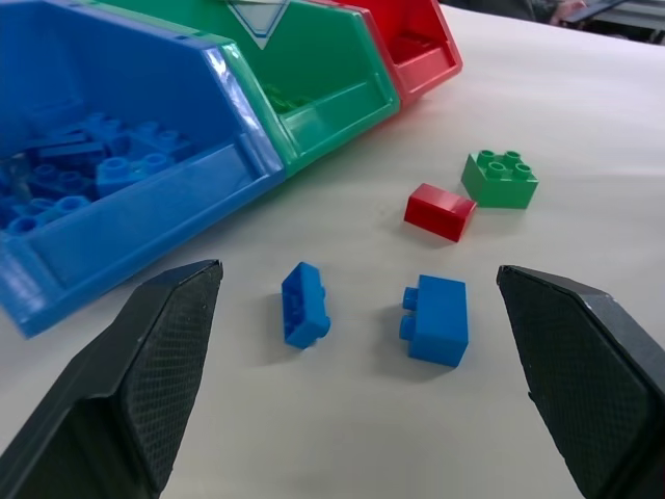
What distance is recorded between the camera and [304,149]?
212mm

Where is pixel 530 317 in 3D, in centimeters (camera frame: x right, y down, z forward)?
(4.3, 1.4, 8.8)

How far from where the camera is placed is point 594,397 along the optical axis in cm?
6.6

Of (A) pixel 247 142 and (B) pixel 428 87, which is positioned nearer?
(A) pixel 247 142

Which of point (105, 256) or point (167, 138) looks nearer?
point (105, 256)

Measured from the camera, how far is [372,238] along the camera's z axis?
213mm

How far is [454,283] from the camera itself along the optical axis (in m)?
0.168

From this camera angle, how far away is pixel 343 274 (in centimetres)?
19.1

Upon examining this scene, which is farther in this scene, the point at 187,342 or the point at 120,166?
the point at 120,166

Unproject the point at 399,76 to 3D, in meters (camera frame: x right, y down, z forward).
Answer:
(0.046, -0.118, 0.276)

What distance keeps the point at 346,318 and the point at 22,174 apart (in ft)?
0.627

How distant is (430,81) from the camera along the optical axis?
311 mm

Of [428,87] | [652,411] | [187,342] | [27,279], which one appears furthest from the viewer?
[428,87]

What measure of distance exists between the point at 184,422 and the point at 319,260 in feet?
0.409

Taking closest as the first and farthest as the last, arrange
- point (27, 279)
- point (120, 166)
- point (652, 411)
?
point (652, 411) → point (27, 279) → point (120, 166)

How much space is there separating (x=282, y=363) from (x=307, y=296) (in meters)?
0.027

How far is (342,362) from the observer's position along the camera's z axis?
6.14 inches

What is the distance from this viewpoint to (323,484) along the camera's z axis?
0.120 meters

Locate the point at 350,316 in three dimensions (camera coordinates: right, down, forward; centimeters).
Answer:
(0.8, 2.8, 17.3)

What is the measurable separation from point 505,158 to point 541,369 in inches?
7.62

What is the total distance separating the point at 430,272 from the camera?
197 millimetres

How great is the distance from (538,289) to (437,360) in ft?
0.255

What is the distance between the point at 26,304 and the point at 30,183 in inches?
4.63
